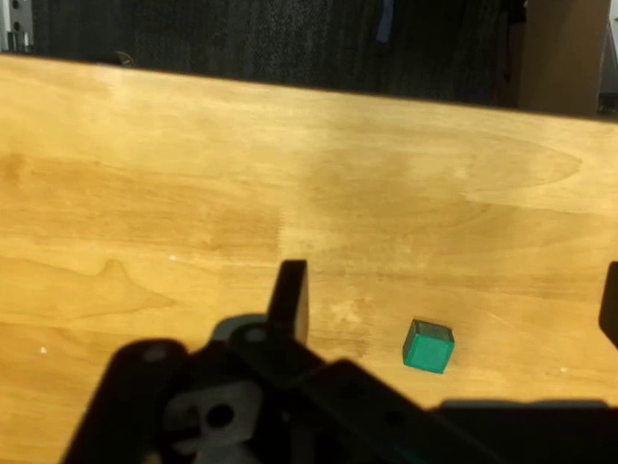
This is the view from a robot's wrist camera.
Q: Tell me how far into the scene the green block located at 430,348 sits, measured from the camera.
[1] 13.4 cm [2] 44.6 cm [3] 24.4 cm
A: 2
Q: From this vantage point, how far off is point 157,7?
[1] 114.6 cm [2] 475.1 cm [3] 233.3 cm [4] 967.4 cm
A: 1
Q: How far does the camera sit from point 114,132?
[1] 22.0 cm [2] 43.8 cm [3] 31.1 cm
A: 2
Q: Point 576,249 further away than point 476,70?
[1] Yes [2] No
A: 2
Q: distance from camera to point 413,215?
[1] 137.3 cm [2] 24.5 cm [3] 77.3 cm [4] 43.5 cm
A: 4
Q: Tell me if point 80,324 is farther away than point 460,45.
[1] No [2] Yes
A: 1
